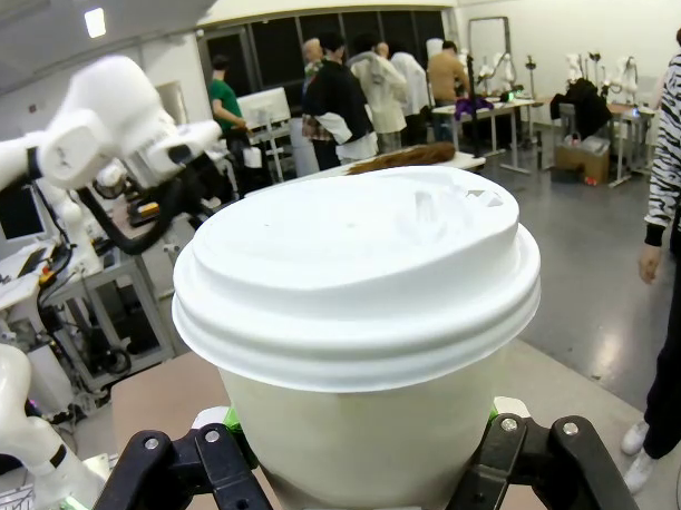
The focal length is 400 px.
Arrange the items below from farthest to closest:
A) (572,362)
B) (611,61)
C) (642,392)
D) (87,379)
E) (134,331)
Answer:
(611,61), (134,331), (87,379), (572,362), (642,392)

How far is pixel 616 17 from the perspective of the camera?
4.14 m

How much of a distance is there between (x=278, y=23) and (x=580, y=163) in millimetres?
4924

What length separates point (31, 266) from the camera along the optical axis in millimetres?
2027

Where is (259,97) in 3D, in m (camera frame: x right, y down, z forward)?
(-0.997, -1.948, 4.696)

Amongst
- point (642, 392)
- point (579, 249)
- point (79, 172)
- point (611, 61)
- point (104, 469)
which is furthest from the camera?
point (611, 61)

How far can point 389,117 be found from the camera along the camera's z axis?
11.042 ft

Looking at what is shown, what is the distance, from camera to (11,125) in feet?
14.04

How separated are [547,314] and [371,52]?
248.4 cm

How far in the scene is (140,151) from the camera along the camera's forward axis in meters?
0.43

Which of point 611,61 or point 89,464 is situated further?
point 611,61

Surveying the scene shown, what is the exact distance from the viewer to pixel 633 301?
6.797 ft

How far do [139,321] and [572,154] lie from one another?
4.52 meters

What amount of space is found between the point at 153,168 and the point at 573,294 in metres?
2.52

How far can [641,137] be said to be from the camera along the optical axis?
146.46 inches

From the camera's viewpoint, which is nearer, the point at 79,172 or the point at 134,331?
the point at 79,172

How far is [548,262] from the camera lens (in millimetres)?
2671

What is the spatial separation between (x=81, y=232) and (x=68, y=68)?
14.944 feet

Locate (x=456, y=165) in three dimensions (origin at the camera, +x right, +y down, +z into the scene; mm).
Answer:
(600, -467, 2020)

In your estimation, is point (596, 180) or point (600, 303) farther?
point (596, 180)

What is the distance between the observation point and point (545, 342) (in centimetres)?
197.2

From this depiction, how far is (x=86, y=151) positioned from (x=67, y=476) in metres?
0.68

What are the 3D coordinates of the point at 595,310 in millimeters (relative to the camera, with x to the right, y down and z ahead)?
(1534, 321, 2094)
